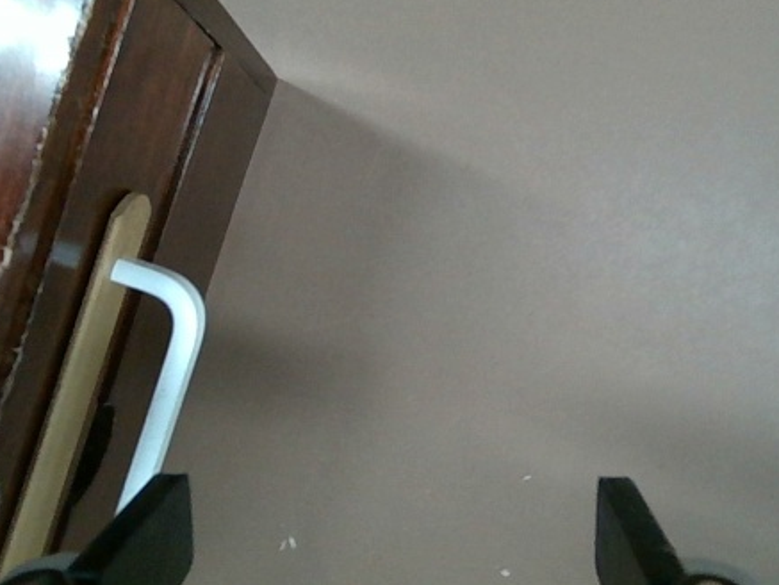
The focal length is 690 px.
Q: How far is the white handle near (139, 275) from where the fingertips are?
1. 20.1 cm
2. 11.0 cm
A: 2
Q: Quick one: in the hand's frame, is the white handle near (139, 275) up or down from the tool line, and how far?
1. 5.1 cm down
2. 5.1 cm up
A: 2
